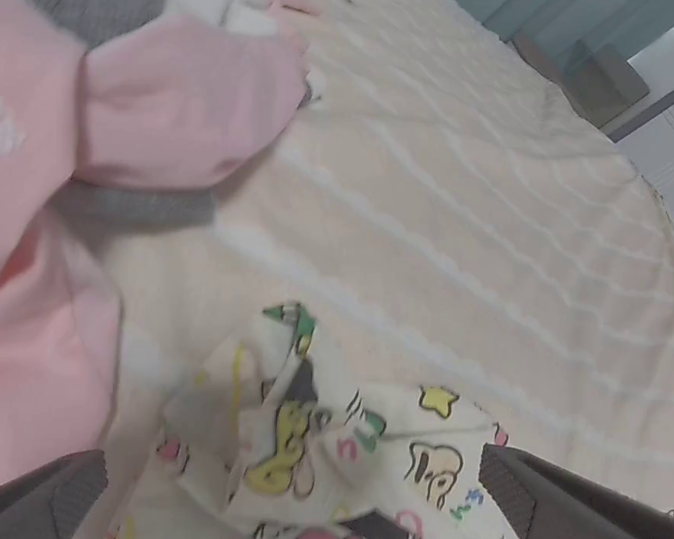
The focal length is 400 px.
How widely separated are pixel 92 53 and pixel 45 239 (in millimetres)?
61

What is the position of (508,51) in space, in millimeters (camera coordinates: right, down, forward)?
(454, -554, 918)

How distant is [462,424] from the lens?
0.189 meters

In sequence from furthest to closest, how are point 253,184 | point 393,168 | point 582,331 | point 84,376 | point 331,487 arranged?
1. point 582,331
2. point 393,168
3. point 253,184
4. point 331,487
5. point 84,376

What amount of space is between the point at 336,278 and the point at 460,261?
13.2 cm

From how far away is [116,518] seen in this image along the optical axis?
0.371 feet

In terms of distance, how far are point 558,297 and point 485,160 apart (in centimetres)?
16.9

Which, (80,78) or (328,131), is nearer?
(80,78)

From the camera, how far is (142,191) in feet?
0.443

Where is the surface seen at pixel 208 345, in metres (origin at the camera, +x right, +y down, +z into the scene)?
(-0.055, 0.033, 0.164)

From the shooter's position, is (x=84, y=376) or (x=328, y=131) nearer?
(x=84, y=376)

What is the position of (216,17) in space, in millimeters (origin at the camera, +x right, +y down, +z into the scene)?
(-56, -122, 166)

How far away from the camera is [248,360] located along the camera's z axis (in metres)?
0.158

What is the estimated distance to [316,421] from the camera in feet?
0.411

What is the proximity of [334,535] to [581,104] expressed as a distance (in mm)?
1531

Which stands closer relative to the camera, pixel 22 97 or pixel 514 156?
pixel 22 97

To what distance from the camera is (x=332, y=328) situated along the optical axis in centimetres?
20.8

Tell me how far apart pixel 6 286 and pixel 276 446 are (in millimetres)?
94

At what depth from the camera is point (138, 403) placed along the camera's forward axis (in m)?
0.136

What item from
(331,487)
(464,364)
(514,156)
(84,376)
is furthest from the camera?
(514,156)

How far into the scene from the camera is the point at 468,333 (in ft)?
0.920

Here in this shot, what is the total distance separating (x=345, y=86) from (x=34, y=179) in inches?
11.41

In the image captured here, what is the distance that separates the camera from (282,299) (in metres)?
0.197
